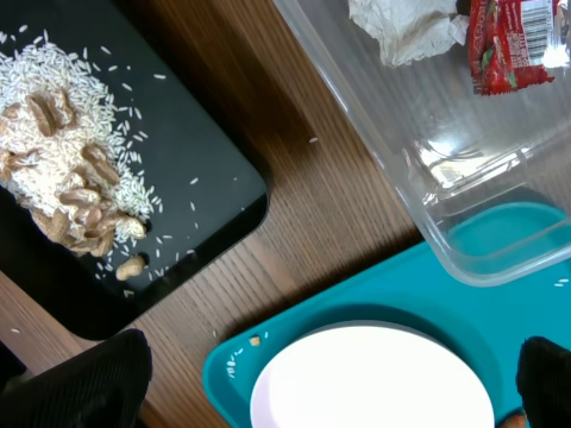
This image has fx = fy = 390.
If the camera stays put, does the black tray at pixel column 187, row 150 need to go right or left to end up horizontally centred?

right

With the gripper not moving, is it right or left that the red wrapper must go in the image to align with it?

left

Please state whether the black tray at pixel column 187, row 150 is down or up from the red wrapper in the image frame.

down

